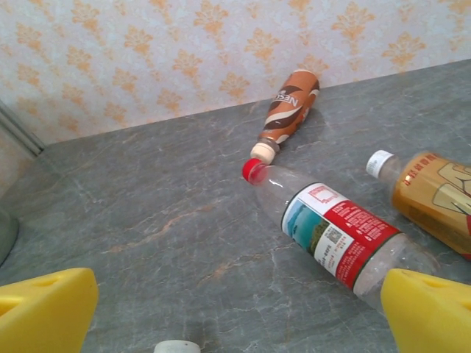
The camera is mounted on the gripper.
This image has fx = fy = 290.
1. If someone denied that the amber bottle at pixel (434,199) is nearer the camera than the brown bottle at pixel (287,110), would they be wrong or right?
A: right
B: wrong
B
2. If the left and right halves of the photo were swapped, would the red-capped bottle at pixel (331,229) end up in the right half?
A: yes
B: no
B
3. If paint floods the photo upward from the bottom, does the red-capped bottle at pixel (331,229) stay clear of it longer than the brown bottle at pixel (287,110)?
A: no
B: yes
A
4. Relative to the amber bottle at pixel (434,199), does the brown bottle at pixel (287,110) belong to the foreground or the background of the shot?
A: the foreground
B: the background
B
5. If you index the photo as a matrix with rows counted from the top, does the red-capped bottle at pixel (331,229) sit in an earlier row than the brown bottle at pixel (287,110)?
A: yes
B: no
B
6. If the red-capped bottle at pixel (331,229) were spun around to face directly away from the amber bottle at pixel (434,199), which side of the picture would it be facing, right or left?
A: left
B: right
A
